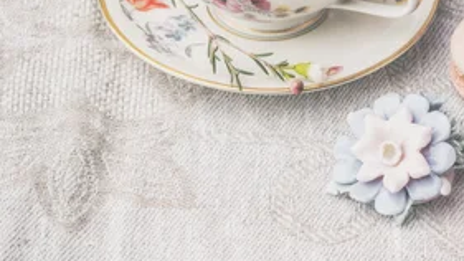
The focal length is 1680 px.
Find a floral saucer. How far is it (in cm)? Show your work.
Pixel: (265, 60)
Edges: (103, 14), (426, 27)
Apparent span = sqrt((426 - 103)^2 + (27 - 14)^2) = 323 px
Physical span ≈ 11.1 cm
Depth = focal length * physical span / apparent span = 1680 * 11.1 / 323 = 57.7 cm
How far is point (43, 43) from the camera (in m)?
0.585
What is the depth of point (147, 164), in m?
0.545
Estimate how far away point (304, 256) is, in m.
0.519
